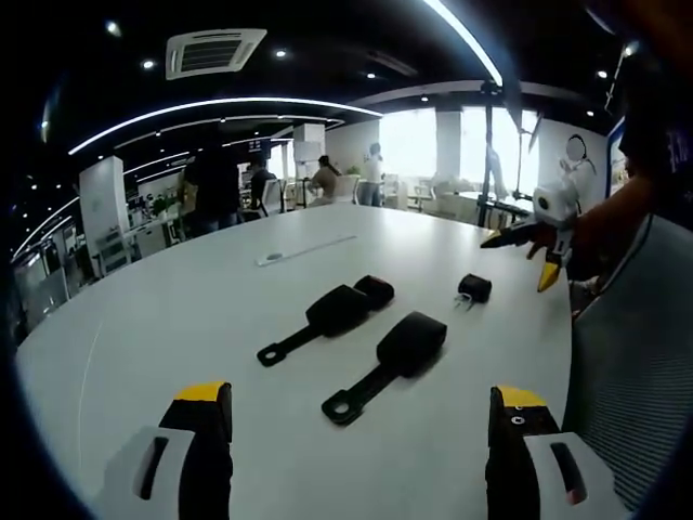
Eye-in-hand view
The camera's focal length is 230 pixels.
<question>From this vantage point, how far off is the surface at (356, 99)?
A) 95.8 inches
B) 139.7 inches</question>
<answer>B</answer>
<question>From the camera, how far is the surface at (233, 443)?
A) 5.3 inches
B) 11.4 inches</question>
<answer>A</answer>
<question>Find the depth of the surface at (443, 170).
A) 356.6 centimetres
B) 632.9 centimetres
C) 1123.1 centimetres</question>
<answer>A</answer>
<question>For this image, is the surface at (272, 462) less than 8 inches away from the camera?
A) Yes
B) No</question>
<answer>A</answer>
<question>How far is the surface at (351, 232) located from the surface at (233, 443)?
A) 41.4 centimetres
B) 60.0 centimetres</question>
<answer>B</answer>
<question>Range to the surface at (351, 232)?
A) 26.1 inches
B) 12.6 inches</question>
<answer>A</answer>
